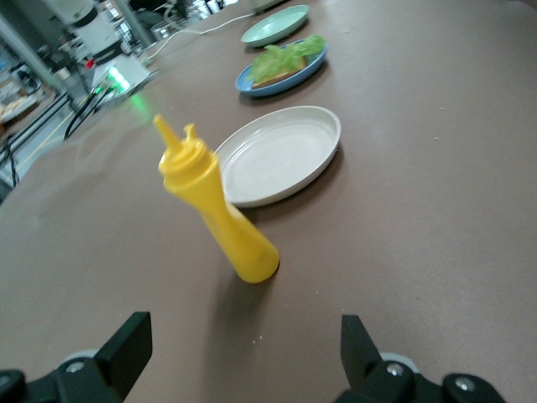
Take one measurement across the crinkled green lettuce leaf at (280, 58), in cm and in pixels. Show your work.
Physical size: about 15.2 cm
Opposite edges: (251, 68), (325, 43)
Size in the image = sqrt((325 - 251)^2 + (68 - 43)^2) = 78 px
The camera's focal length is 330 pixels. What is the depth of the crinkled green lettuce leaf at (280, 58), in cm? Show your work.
Distance from the camera = focal length * physical size / size in the image = 330 * 15.2 / 78 = 64.3 cm
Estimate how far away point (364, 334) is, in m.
0.127
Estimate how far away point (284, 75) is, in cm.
61.4
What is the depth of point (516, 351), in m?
0.199
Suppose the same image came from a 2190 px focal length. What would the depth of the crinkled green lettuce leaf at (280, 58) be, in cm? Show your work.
Distance from the camera = focal length * physical size / size in the image = 2190 * 15.2 / 78 = 426.8 cm
